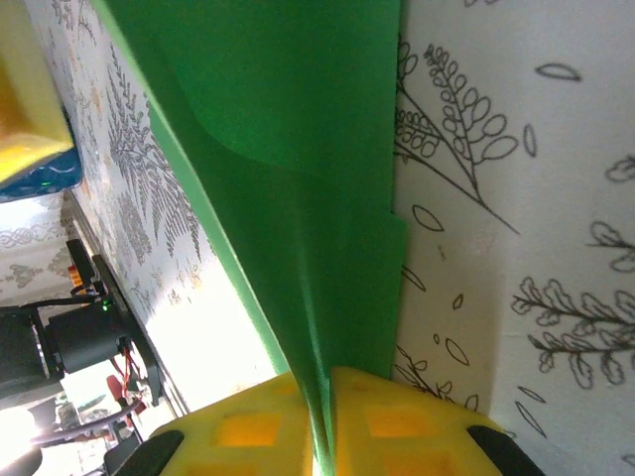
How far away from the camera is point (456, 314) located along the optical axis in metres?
0.064

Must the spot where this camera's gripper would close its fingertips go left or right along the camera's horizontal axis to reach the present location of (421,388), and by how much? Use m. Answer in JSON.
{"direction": "right", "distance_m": 0.019}

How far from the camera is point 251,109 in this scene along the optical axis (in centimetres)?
6.8

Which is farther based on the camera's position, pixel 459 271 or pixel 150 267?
pixel 150 267

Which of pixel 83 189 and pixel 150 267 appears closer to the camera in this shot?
pixel 150 267

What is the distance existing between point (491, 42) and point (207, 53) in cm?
4.4

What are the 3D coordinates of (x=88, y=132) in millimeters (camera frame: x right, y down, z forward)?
(-181, -82, 300)

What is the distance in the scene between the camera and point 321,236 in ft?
0.245

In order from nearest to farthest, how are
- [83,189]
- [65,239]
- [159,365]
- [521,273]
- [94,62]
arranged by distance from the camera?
[521,273] < [94,62] < [159,365] < [83,189] < [65,239]

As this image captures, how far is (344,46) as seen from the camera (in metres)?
0.062

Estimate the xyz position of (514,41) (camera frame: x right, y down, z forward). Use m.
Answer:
(0.023, -0.024, 0.046)

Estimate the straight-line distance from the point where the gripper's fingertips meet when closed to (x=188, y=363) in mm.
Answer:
174

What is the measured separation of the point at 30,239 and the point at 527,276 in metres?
0.744

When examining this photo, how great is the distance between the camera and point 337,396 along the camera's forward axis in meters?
0.075

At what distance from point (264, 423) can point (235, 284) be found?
63mm

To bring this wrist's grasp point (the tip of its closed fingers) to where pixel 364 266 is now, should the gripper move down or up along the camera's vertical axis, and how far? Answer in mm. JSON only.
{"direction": "up", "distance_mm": 30}

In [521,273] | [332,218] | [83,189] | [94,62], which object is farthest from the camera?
[83,189]

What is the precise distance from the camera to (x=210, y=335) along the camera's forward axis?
0.599 feet

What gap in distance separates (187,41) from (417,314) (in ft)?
0.203

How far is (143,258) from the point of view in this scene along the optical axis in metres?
0.261

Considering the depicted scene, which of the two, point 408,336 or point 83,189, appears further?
point 83,189

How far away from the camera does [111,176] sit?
271 mm

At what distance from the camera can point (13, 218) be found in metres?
0.582

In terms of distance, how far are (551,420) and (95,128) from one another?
0.309 metres

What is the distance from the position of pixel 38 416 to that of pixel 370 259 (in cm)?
42.8

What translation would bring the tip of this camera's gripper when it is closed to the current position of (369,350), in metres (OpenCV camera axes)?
(0.009, -0.012, -0.012)

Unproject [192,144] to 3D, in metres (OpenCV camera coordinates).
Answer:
(-0.022, -0.016, 0.067)
